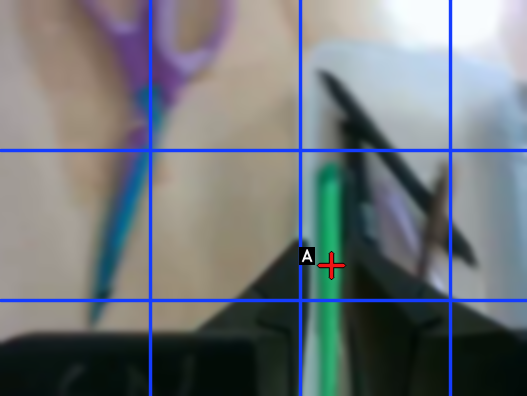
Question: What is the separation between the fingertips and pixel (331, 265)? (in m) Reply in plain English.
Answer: Distance from the fingertips to pixel (331, 265): 0.078 m.

